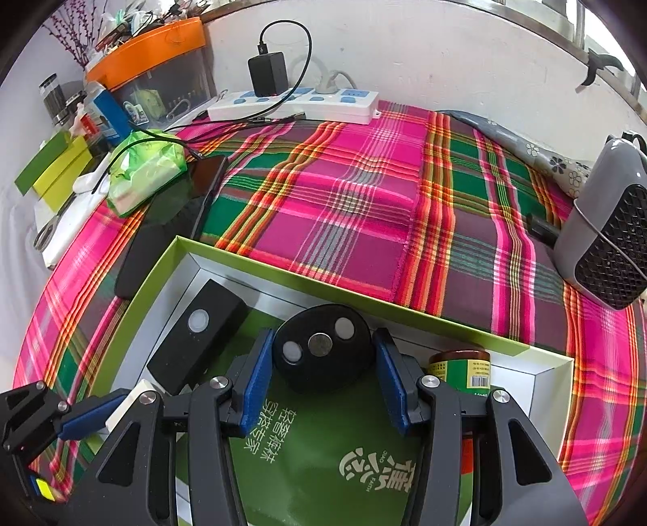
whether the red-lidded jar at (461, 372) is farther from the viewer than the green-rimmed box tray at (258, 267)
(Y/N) N.
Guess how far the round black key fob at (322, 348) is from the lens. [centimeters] 10.6cm.
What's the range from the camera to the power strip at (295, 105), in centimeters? 26.4cm.
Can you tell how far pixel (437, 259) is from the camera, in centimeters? 15.1cm.
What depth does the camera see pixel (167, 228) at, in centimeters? 17.5cm.
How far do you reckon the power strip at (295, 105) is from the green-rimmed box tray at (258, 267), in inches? 10.0in.
